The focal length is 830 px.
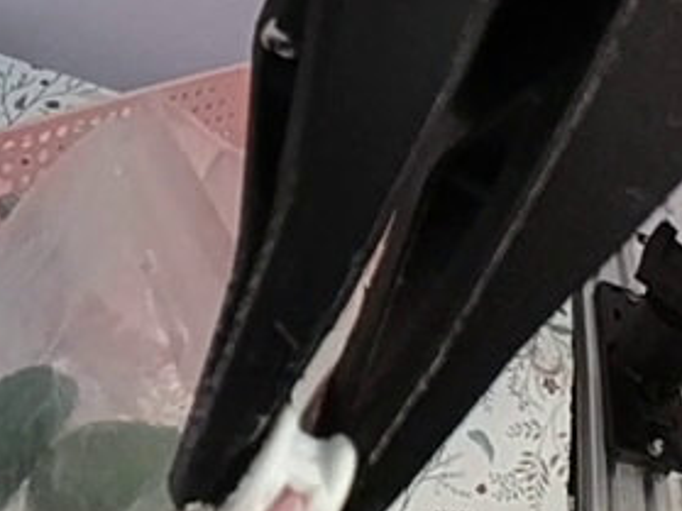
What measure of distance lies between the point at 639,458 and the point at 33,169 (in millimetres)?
466

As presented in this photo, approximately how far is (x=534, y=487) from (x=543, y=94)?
1.541 ft

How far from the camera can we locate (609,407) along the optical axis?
580 mm

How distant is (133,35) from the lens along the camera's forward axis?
0.773 meters

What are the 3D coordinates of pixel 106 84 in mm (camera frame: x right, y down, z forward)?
(-237, -173, 807)

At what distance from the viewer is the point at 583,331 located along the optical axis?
0.660 meters

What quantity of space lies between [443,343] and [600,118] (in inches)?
1.05

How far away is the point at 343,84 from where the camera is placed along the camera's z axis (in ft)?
0.250

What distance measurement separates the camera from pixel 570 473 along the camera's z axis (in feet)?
1.770

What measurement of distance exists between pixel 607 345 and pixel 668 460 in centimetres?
11.2

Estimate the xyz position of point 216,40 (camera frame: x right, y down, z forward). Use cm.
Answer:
(-11.6, -20.3, 76.1)

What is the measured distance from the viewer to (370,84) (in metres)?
0.076

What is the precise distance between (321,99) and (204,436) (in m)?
0.035

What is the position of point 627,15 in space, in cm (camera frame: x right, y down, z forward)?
(2.9, -2.3, 7.7)

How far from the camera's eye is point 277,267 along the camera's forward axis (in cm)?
7.8

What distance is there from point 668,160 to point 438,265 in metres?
0.026

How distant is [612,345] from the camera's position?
0.625 metres

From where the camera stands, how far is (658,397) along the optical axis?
593mm
